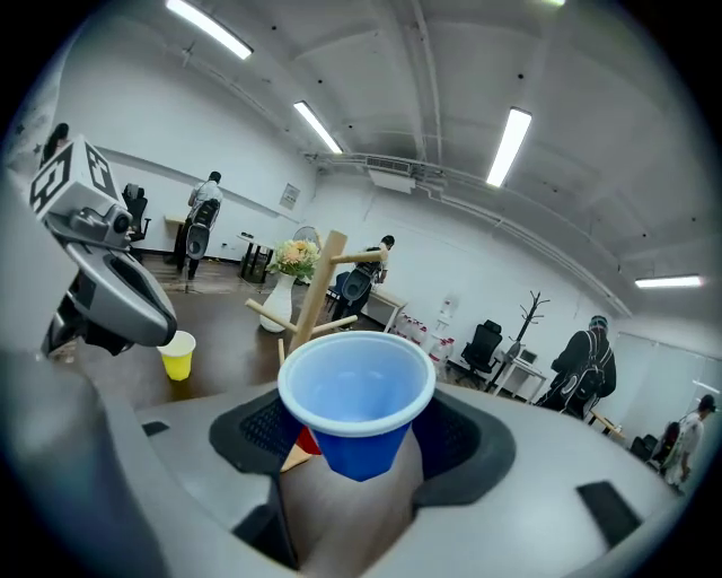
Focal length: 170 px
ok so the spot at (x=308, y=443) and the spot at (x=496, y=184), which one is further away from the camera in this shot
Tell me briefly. The spot at (x=496, y=184).
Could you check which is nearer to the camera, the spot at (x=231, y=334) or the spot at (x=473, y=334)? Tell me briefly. That would be the spot at (x=231, y=334).
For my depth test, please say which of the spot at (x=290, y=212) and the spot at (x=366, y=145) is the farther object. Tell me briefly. The spot at (x=290, y=212).
